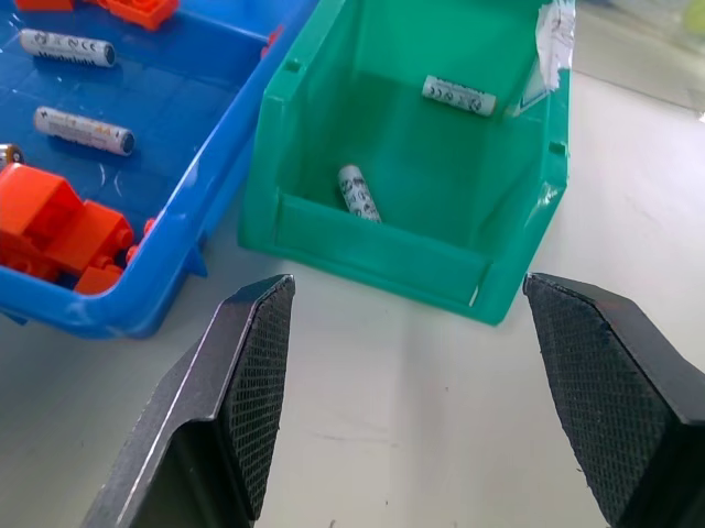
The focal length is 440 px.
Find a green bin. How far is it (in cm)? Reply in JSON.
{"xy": [468, 186], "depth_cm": 25.2}
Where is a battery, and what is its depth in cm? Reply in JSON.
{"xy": [77, 129], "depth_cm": 21.0}
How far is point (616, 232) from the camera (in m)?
0.262
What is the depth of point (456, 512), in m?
0.168
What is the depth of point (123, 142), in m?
0.214
